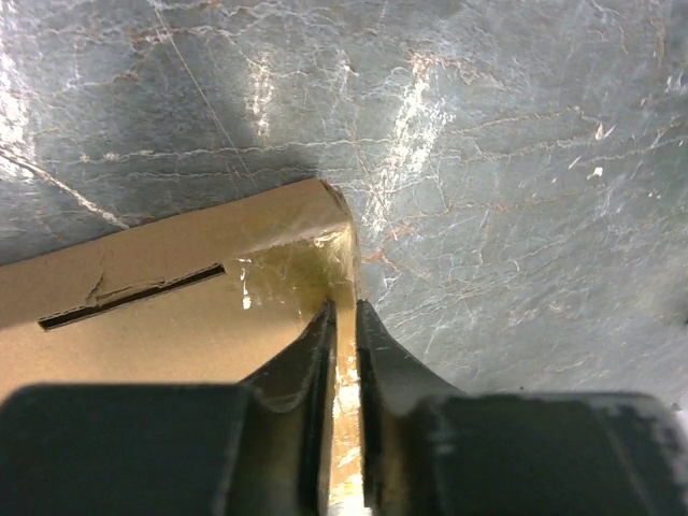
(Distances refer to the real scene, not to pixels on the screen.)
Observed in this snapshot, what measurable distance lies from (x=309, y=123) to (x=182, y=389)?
0.123m

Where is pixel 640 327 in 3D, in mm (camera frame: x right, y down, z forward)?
(266, 63, 384)

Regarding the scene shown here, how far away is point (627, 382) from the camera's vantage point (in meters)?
0.464

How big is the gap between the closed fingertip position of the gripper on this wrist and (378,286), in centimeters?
5.9

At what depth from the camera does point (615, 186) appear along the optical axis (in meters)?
0.239

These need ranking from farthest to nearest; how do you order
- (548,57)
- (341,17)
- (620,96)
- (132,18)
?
(620,96), (548,57), (341,17), (132,18)

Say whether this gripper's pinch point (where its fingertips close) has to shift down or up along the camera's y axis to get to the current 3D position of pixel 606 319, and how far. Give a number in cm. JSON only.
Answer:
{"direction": "down", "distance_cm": 3.0}

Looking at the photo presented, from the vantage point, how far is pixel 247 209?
0.468ft

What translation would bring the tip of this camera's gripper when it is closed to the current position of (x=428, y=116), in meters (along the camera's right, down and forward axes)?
(0.032, -0.074, 0.013)

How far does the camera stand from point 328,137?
0.491 ft

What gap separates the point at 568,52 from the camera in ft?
0.560

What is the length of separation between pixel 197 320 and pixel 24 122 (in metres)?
0.071

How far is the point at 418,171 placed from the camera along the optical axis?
0.175 metres

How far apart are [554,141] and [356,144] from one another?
0.103 meters

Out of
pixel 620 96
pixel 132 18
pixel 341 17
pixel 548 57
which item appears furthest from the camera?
pixel 620 96

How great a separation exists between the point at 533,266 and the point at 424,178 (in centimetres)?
11.4

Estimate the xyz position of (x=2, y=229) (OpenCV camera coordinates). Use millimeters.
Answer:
(-104, -9, 124)

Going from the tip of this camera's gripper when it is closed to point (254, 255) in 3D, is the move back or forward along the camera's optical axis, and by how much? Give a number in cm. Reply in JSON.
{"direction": "back", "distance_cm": 2.4}

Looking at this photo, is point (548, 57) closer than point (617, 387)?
Yes

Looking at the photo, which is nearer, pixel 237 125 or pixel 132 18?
pixel 132 18

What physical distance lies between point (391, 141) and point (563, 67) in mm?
82

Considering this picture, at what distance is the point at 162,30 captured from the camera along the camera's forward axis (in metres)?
0.112

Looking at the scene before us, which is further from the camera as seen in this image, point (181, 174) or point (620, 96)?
point (620, 96)

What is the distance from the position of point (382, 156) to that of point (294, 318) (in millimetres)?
71

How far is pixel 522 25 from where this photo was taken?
155mm

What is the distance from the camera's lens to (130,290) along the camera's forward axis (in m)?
0.118

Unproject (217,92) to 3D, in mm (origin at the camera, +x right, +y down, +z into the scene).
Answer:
(-40, -50, 127)
